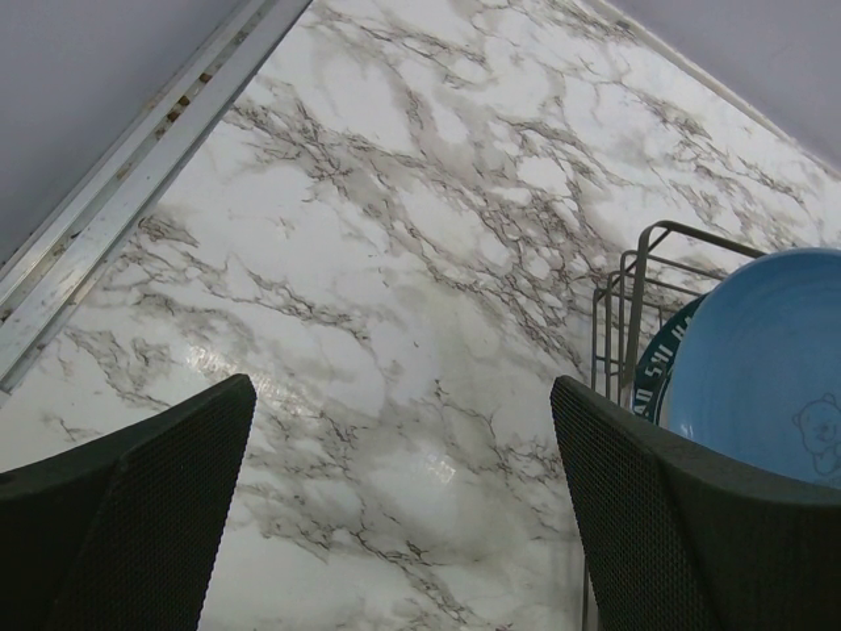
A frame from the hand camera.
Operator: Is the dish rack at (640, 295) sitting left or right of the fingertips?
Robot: Right
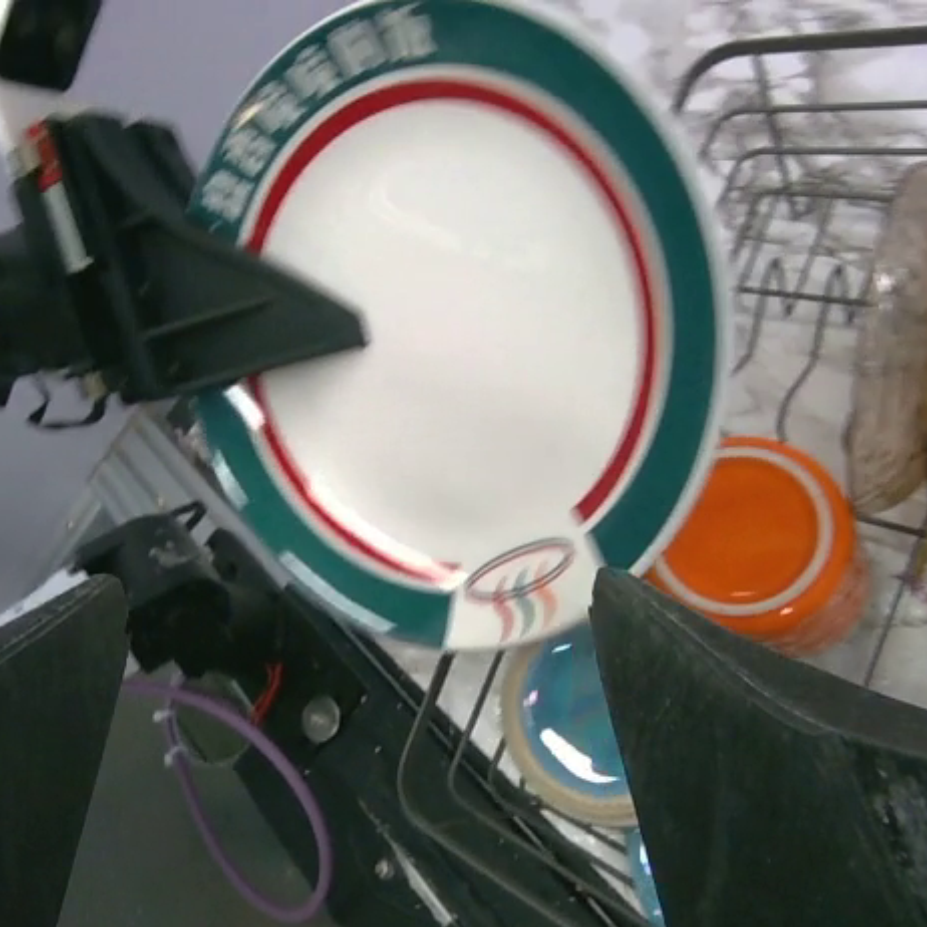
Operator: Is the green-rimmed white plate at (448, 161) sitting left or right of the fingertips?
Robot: Right
